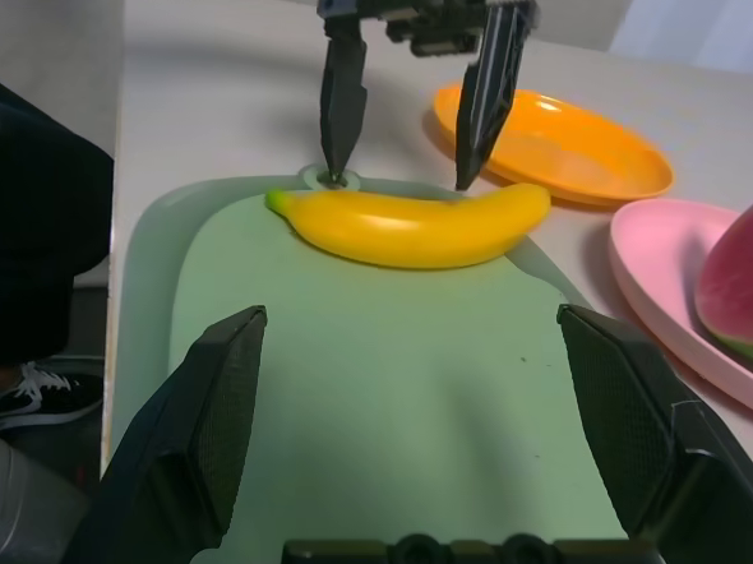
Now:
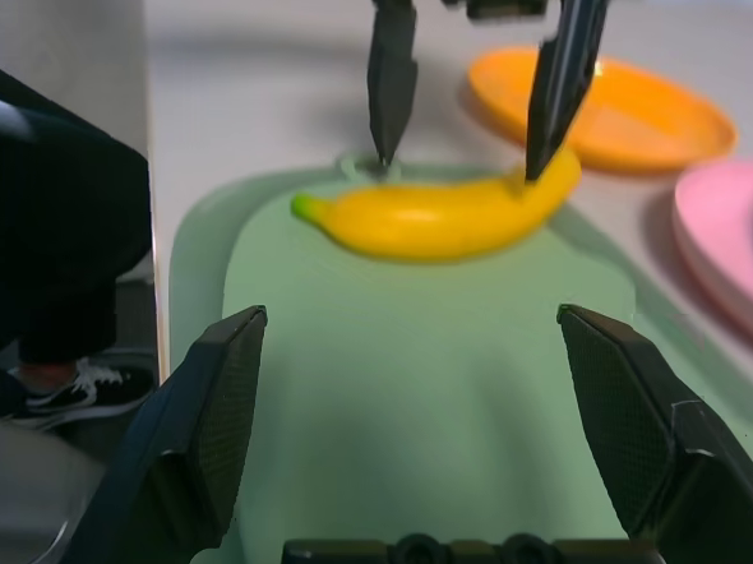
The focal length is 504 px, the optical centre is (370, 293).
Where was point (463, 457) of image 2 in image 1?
[397, 449]
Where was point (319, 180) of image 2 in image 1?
[282, 188]
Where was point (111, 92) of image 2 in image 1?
[84, 94]
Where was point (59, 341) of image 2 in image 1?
[5, 341]
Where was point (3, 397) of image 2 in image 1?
out of view
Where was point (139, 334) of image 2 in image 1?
[92, 341]
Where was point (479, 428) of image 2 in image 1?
[414, 423]
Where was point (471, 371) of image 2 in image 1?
[411, 372]
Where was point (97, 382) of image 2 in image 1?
[43, 387]
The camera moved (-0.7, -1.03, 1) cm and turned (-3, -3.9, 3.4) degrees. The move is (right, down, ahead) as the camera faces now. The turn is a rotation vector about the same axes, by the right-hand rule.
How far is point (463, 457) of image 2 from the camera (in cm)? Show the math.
In image 1: (397, 449)
Lens distortion: small
Without the rotation = (397, 449) rotated by (3, 3.9, -3.4) degrees = (439, 419)
Parallax in y = 419 - 457 = -38 px
Pixels from centre = 419 - 293 = 126 px
Depth = (focal length * move down - pixels from centre * move ahead) / parallax = (504 * (-1.03) - 126 * 1) / (-38) = (-519.12 - 126) / (-38) = -645.12 / (-38) = 17.0 cm
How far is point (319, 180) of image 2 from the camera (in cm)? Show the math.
In image 1: (282, 188)
Lens distortion: small
Without the rotation = (282, 188) rotated by (3, 3.9, -3.4) degrees = (309, 166)
Parallax in y = 166 - 180 = -14 px
Pixels from centre = 166 - 293 = -127 px
Depth = (focal length * move down - pixels from centre * move ahead) / parallax = (504 * (-1.03) - (-127) * 1) / (-14) = (-519.12 - (-127)) / (-14) = -392.12 / (-14) = 28.0 cm
